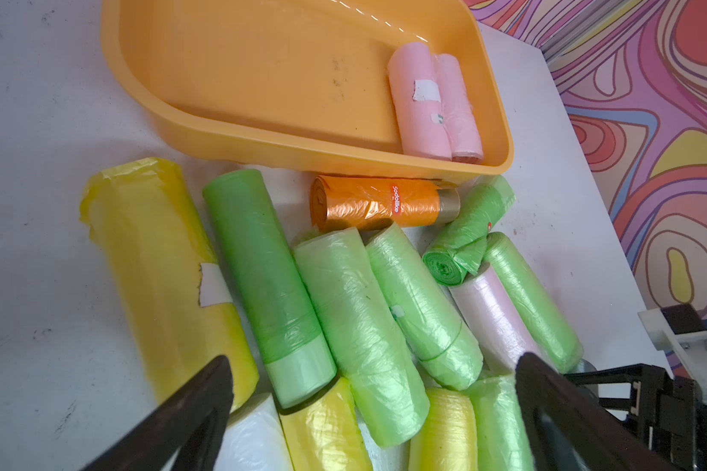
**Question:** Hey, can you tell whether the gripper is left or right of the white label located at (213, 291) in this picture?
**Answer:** right

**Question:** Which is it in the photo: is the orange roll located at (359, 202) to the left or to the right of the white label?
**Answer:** right

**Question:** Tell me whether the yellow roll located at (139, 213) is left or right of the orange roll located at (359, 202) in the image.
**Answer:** left

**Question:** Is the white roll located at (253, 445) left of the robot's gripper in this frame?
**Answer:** yes

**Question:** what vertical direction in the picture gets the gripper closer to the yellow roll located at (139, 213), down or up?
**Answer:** up

